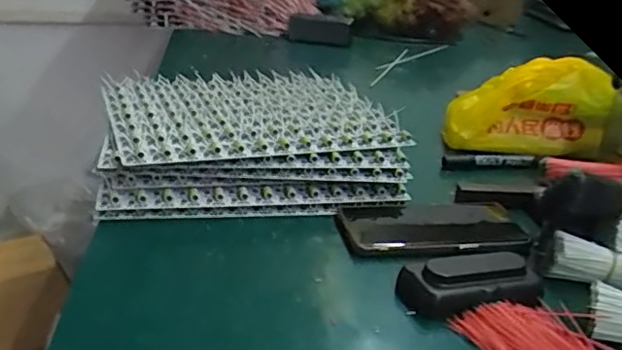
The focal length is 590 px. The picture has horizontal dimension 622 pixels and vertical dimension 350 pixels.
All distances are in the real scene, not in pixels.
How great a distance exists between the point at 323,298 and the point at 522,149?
37.0cm

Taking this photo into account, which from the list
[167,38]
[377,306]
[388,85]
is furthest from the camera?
[167,38]

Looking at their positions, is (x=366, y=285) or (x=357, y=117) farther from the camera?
(x=357, y=117)

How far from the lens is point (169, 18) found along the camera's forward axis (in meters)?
1.216

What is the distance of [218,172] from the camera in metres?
0.542

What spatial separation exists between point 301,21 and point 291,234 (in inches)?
30.02

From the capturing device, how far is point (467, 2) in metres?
1.148

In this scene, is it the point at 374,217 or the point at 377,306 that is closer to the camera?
the point at 377,306

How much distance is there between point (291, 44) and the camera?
47.58 inches

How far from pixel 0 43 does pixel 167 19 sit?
1.838 feet

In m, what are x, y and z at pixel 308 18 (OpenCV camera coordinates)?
(-0.005, -0.315, 1.182)

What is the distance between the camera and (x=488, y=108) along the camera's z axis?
0.686 meters

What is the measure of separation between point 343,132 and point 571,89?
266mm

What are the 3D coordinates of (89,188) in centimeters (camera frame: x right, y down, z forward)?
(-54.7, 3.2, 144.7)

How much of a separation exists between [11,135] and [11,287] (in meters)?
0.910

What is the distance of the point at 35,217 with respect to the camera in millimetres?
1499

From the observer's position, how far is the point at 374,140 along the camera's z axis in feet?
1.968

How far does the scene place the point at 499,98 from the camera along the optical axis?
0.681 metres

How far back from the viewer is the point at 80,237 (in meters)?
1.298

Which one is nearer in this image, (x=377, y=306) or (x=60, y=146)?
(x=377, y=306)

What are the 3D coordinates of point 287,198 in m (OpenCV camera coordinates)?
(-0.022, 0.022, 0.552)

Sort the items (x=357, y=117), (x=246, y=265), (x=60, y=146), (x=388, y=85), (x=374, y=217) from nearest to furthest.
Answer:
(x=246, y=265)
(x=374, y=217)
(x=357, y=117)
(x=388, y=85)
(x=60, y=146)

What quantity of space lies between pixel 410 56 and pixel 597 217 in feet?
2.256
